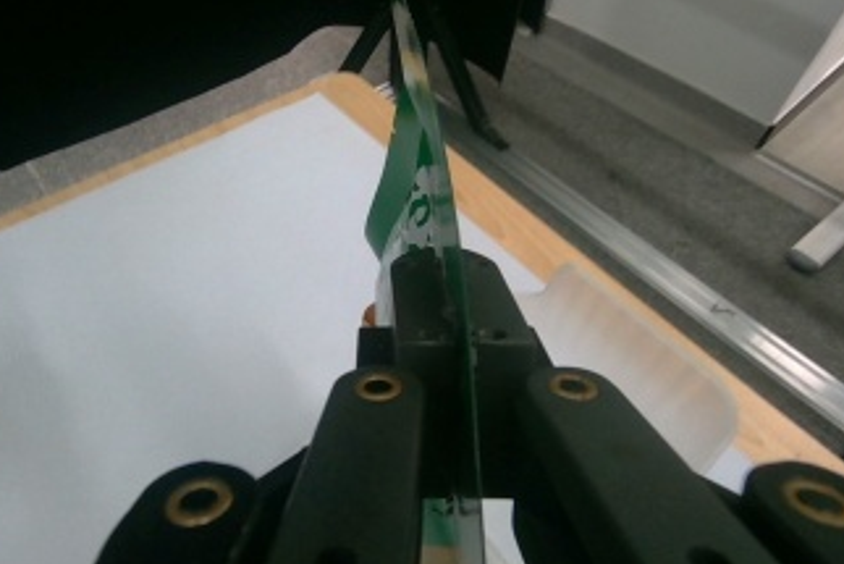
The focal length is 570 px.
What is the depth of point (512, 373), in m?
0.079
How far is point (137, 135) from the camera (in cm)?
151.4
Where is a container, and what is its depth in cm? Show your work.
Position in the image: (633, 352)
Opposite edges: (540, 292), (733, 441)
Size in the image = sqrt((733 - 540)**2 + (441 - 292)**2) = 244 px
Actual size ~ 13.6 cm
Depth = focal length * actual size / size in the image = 570 * 13.6 / 244 = 31.8 cm
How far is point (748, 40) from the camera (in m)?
1.443
